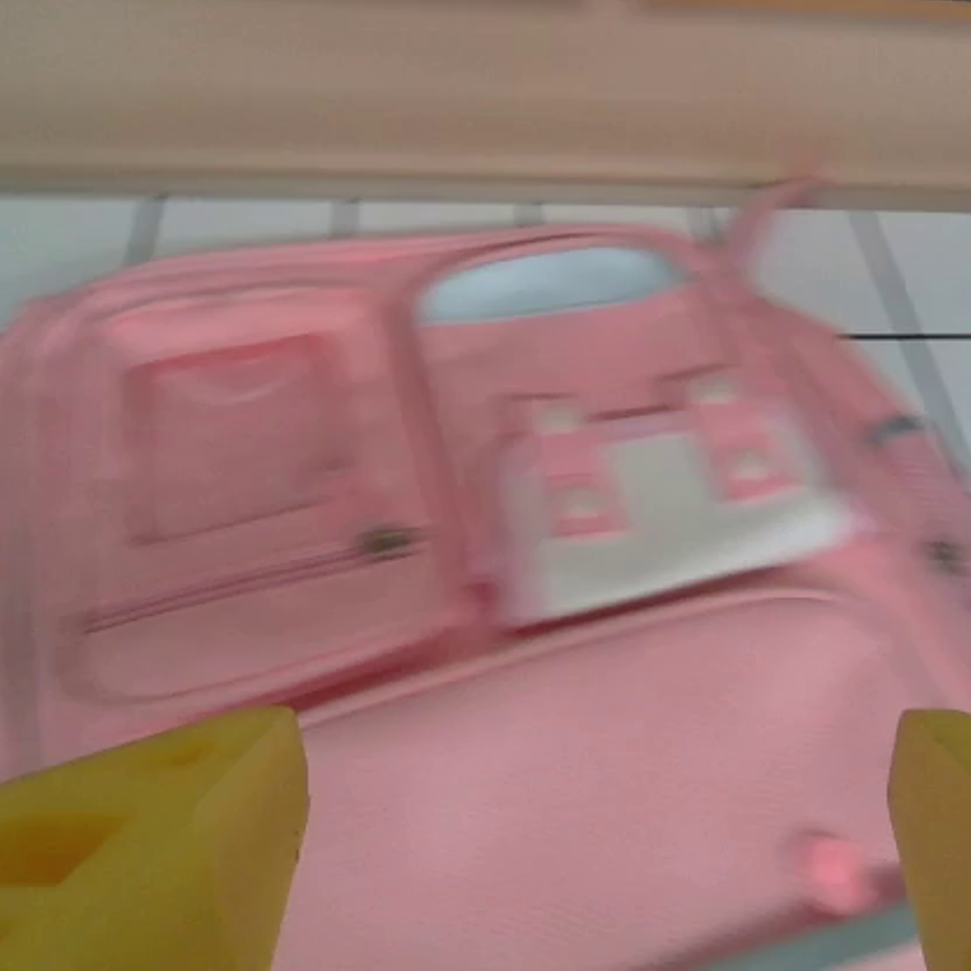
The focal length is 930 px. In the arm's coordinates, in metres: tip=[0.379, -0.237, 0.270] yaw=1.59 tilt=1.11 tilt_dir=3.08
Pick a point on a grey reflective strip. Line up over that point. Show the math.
Grey reflective strip: pixel (860, 937)
Spot straight below the gripper: (484, 957)
Gap right in the picture ≈ 0.090 m
Gap up in the picture ≈ 0.005 m
Picture right, in the arm's axes = (cos(yaw), sin(yaw)) = (cos(1.59), sin(1.59)) = (-0.019, 1.000)
Picture up, in the arm's axes = (-sin(yaw), cos(yaw)) = (-1.000, -0.019)
Move = gap right × picture right + gap up × picture up = 0.090 × (-0.019, 1.000) + 0.005 × (-1.000, -0.019) = (-0.007, 0.090) m
New position = tip + move = (0.379, -0.237) + (-0.007, 0.090) = (0.372, -0.147) m
Length of the move = √((-0.007)² + 0.090²) = 0.090 m
Lined up already (within 0.02 m)? 0.090 ≥ 0.02, so no
